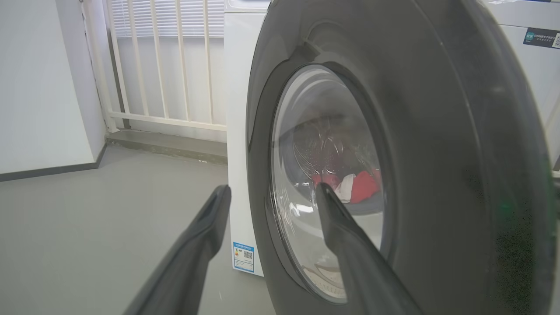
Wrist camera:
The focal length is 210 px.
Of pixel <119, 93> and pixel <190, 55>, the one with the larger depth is pixel <119, 93>.
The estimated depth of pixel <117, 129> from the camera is 179 cm.
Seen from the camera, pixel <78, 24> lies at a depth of 122 cm.
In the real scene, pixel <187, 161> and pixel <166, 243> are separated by 85 cm, point to point.
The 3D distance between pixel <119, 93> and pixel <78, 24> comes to 49 cm.
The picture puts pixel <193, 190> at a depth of 118 cm.
